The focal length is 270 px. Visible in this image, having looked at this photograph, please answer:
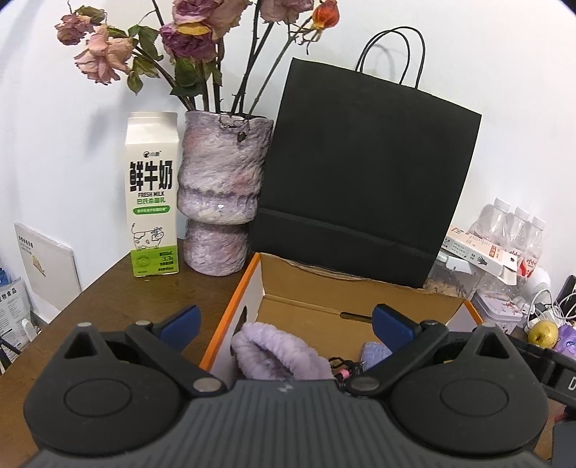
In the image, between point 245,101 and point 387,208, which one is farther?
point 245,101

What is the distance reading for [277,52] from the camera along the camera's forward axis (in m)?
0.350

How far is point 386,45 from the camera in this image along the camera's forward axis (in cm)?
31.9

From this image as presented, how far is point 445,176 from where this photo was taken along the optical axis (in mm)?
281

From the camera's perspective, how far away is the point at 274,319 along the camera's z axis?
1.113 ft

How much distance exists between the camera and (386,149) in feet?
0.952

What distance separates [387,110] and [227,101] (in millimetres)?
257

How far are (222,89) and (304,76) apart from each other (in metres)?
0.176

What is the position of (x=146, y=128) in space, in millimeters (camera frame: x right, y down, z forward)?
(-178, -141, 286)

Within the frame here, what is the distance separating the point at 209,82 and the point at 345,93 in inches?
6.75

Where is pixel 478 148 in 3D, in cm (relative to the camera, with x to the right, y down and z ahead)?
(33.0, -15.9, 35.7)

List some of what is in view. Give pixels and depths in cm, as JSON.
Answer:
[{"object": "cardboard box", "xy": [360, 306], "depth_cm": 36.2}]

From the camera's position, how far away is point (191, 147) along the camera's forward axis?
31.0 centimetres

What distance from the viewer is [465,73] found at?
1.010 ft

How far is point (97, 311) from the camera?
0.272 metres

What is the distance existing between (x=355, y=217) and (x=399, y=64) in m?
0.265

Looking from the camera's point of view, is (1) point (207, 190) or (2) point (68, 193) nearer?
(1) point (207, 190)

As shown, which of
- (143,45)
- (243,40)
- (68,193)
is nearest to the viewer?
(143,45)
